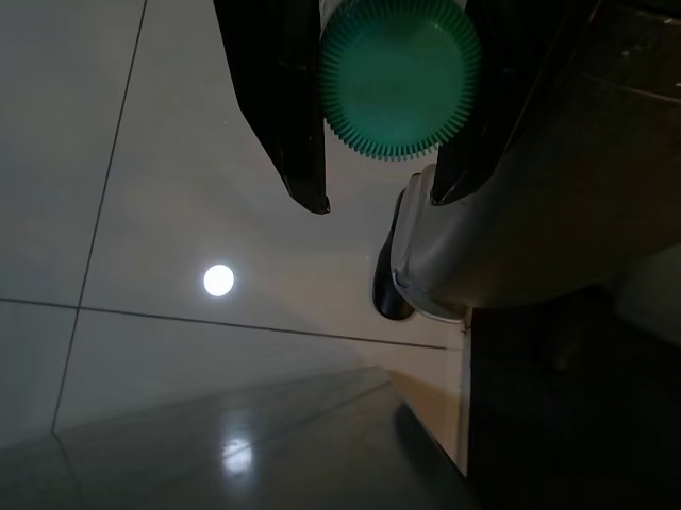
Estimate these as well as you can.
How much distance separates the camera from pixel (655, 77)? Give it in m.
Depth: 0.087 meters.

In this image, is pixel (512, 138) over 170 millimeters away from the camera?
Nope

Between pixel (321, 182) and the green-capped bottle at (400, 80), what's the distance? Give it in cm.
The distance is about 3.0 centimeters.

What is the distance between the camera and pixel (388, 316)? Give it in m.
0.620 meters.

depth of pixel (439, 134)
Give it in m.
Around 0.085 meters.

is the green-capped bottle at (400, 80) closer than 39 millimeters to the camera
Nope

